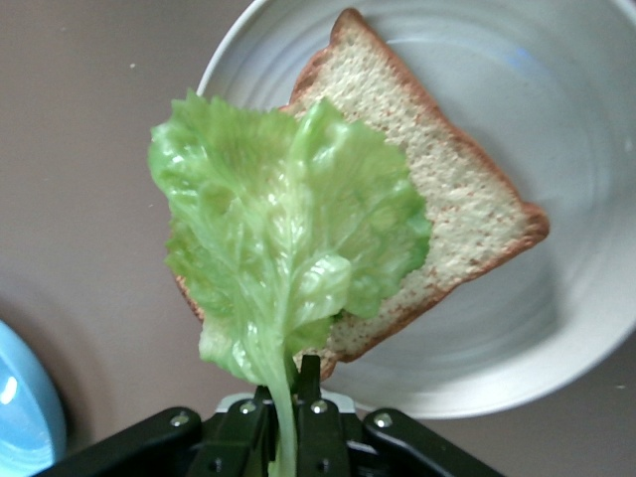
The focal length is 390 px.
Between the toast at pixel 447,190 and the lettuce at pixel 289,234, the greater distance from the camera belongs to the toast.
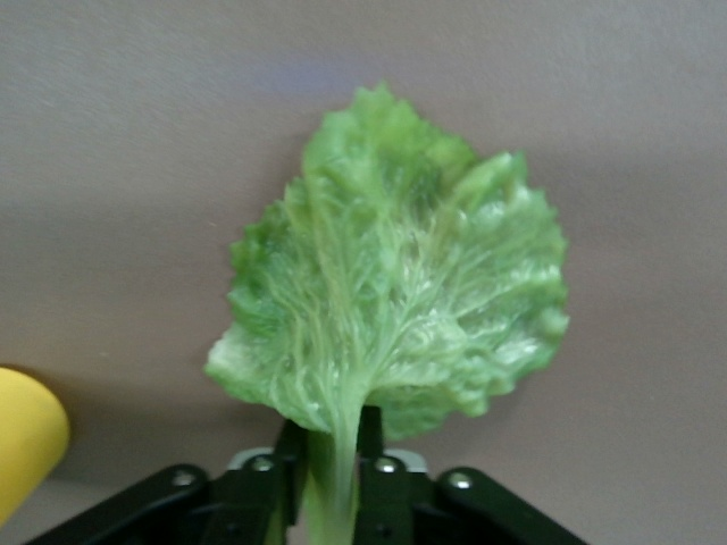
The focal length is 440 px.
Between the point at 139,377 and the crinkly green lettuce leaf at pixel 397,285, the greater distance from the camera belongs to the point at 139,377.
